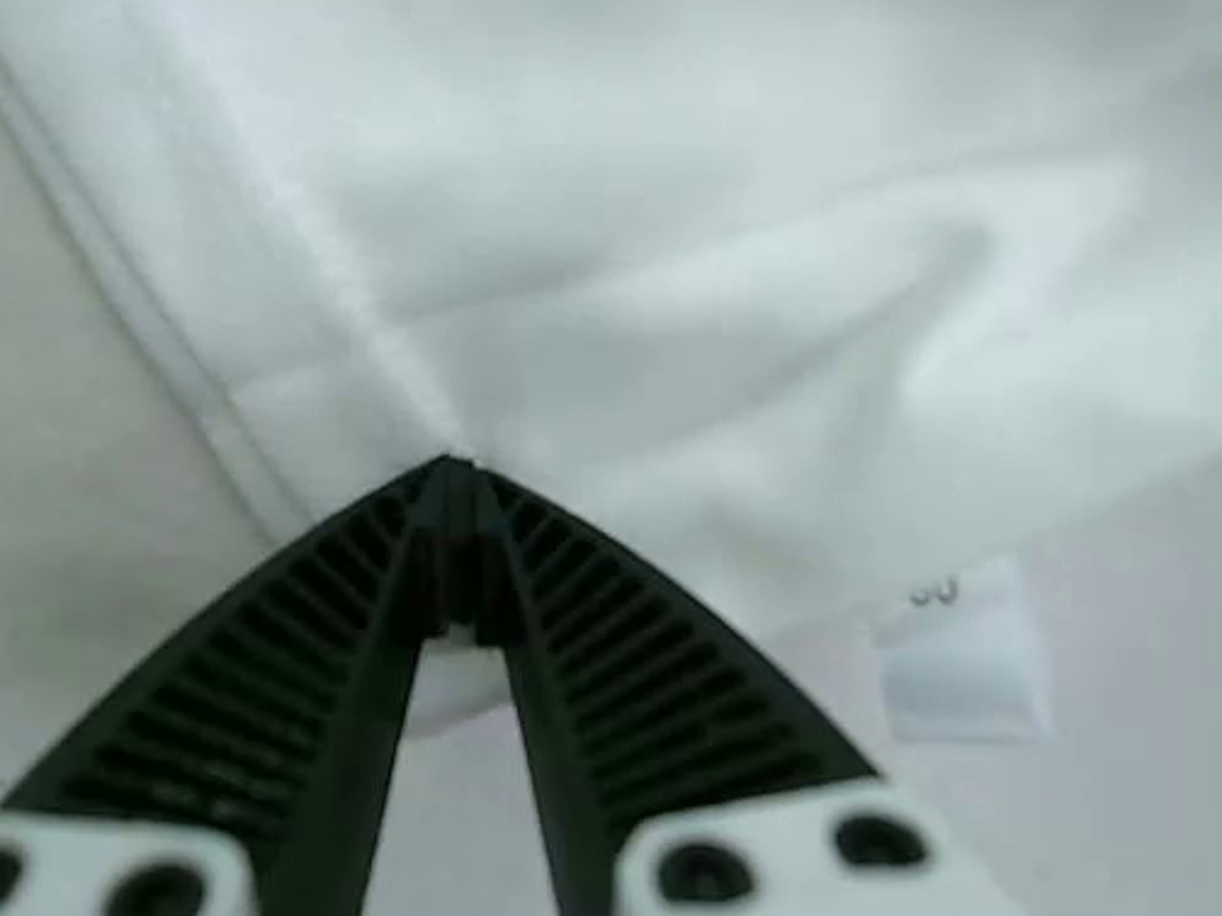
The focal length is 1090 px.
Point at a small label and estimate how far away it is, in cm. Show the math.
Position in the image: (953, 645)
Opposite edges: (875, 668), (1046, 646)
Size in the image = √((1046 - 875)² + (668 - 646)²) = 172 px
Physical size ≈ 1.9 cm
Distance = focal length · physical size / size in the image = 1090 · 1.9 / 172 = 12.0 cm
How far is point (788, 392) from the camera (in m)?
0.13
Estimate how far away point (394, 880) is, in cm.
14.1
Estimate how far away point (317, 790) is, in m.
0.08
